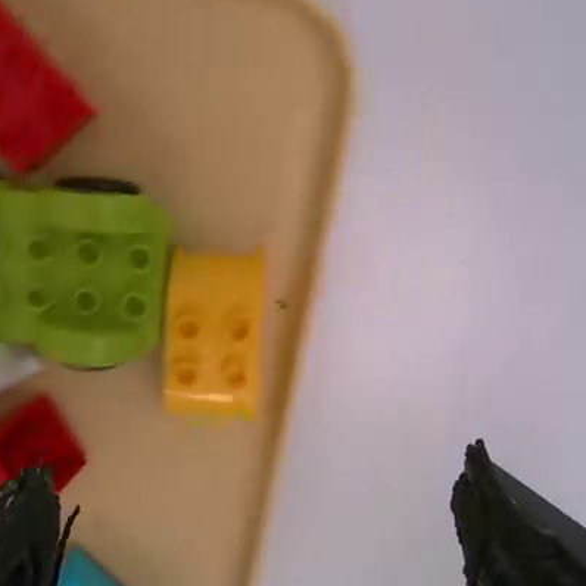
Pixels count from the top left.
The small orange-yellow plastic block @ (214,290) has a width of 3.1cm.
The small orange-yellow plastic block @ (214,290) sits 19.1cm from the camera.
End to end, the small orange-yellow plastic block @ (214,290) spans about 5.5cm.
